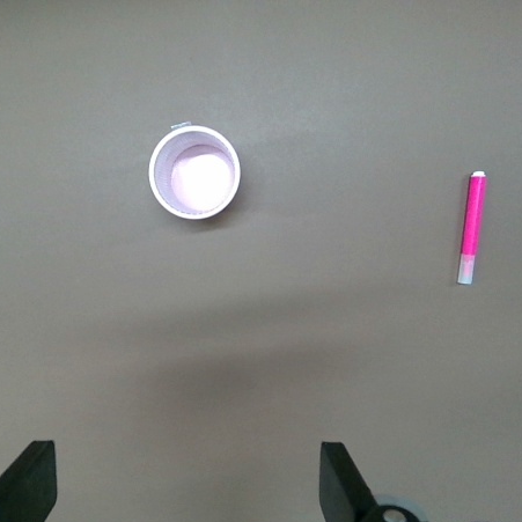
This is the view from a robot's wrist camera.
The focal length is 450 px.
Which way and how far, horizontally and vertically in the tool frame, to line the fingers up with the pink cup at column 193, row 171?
left 0.7 inches, then up 6.1 inches

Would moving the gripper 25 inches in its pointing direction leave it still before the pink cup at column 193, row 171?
no

